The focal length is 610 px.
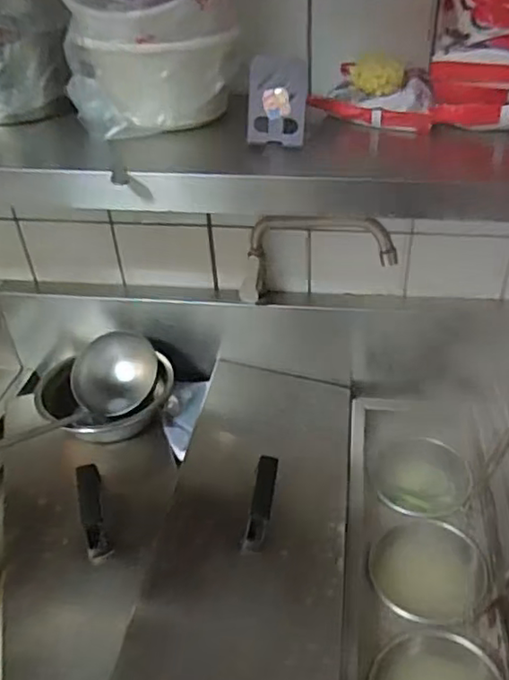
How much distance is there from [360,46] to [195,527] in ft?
2.03

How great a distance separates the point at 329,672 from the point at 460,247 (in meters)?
0.61

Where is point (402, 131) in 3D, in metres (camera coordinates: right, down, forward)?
(0.163, -0.226, 0.678)

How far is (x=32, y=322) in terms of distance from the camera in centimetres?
121.8

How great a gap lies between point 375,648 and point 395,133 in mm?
589

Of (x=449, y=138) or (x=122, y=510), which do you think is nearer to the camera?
(x=449, y=138)

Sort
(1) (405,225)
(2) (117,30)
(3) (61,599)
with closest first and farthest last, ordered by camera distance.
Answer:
1. (2) (117,30)
2. (3) (61,599)
3. (1) (405,225)

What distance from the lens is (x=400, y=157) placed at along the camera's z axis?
2.280ft

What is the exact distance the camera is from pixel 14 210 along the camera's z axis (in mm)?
970

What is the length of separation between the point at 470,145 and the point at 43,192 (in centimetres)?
60.7

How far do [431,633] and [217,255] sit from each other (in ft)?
2.02

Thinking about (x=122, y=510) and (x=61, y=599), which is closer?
(x=61, y=599)

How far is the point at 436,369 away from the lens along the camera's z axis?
98.0cm

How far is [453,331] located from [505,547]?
35.2 cm

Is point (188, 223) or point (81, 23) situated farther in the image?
point (188, 223)

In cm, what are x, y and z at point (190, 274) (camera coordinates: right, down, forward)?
(-10.1, -10.3, 100.3)

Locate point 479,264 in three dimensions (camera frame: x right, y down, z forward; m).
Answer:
(0.338, -0.113, 0.906)

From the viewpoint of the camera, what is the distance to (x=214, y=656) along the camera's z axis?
24.09 inches

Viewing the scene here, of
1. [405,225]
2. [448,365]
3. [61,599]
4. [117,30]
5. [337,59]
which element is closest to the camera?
[117,30]

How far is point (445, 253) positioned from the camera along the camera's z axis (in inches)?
35.67

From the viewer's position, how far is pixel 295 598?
0.67m

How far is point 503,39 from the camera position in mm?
618

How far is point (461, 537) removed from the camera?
2.670ft
